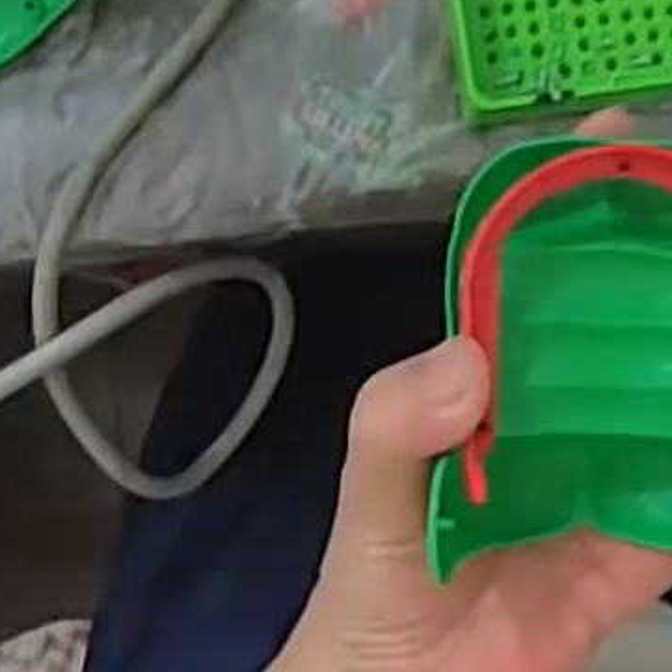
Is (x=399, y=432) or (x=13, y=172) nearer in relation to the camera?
(x=399, y=432)

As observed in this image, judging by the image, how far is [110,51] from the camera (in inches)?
14.09

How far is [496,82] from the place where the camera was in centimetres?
34.8

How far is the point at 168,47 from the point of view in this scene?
0.358 metres

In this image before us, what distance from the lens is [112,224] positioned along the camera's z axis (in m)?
0.356

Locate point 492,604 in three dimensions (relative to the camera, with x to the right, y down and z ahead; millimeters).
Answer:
(39, 66, 313)

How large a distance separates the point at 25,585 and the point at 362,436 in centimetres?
61.9

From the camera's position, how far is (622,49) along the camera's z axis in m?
0.351

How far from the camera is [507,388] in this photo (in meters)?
0.285

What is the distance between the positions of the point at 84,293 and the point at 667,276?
173 mm

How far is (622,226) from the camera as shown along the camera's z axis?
0.967 ft

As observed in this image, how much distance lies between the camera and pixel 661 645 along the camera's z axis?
41.1 centimetres

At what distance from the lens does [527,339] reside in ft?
0.940

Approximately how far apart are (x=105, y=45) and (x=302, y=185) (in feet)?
0.232

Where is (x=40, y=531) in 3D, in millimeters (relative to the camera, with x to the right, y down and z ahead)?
(-195, 127, 852)

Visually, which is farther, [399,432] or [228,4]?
[228,4]

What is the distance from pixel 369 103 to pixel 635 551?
148 mm

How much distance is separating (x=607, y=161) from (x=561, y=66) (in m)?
0.085

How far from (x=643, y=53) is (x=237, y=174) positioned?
0.124 metres

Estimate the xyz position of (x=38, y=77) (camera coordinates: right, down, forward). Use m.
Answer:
(-0.086, -0.075, 0.354)
